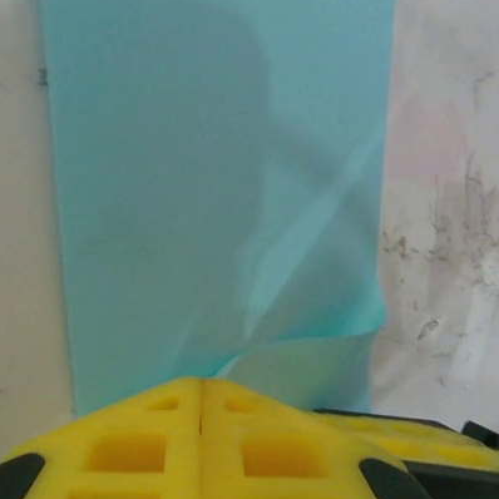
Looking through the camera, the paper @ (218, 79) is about 0.096 m away.
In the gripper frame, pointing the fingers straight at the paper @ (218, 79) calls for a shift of 0.003 m to the right and 0.055 m up.
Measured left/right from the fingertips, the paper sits 0.003 m to the right.
